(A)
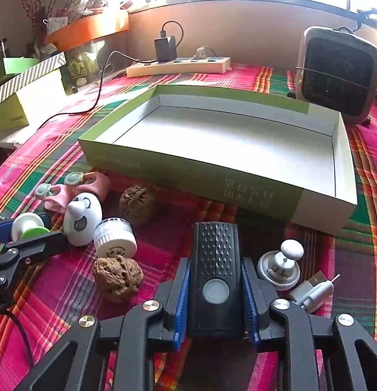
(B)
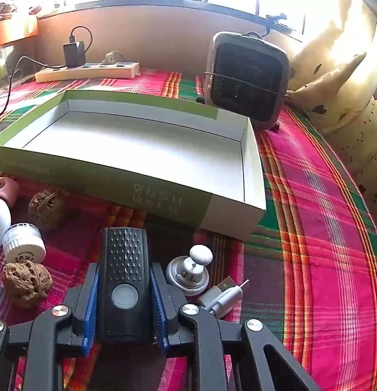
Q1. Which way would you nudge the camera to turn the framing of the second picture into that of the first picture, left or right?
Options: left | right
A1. left

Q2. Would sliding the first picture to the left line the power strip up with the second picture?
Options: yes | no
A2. yes

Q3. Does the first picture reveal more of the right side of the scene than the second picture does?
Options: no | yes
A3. no

